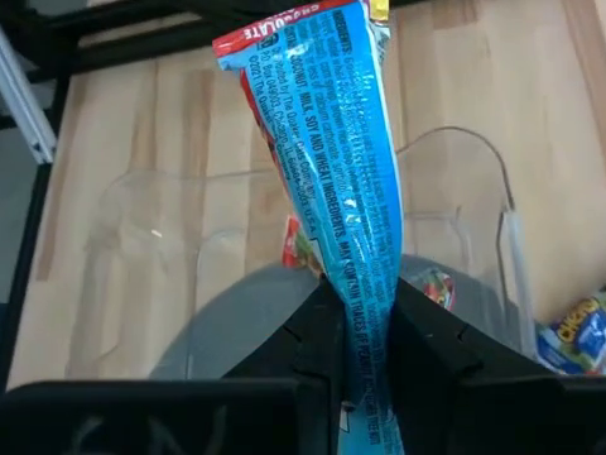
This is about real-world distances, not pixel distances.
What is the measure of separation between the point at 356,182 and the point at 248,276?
27.4cm

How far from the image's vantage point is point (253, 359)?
64 millimetres

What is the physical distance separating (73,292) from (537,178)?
41.6 cm

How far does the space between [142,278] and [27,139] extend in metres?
0.217

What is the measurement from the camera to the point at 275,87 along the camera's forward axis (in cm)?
8.7

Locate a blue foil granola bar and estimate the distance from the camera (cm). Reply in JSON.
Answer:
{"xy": [332, 151], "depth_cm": 8.6}

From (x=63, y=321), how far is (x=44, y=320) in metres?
0.022

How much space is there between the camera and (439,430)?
0.065 metres

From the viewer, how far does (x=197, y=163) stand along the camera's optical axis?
39.9cm

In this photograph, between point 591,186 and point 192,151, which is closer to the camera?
point 591,186

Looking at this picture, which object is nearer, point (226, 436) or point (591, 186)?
point (226, 436)

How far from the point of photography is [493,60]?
1.104 ft

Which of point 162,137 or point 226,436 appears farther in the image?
point 162,137

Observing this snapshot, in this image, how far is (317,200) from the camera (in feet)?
0.281

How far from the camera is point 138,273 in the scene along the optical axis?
38.4 cm

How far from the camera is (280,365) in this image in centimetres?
6.2

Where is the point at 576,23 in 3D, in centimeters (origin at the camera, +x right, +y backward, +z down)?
(22.7, -32.3, -16.9)

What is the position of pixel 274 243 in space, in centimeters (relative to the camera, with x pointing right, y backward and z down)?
(-2.3, -35.1, 1.3)
